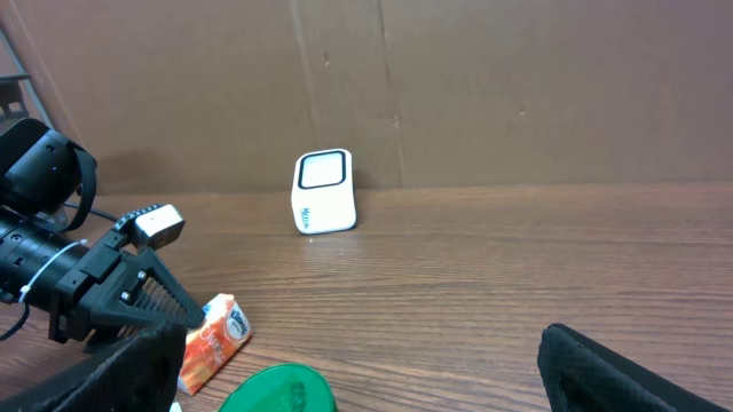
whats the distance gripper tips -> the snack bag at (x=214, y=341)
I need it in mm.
My estimate: 286 millimeters.
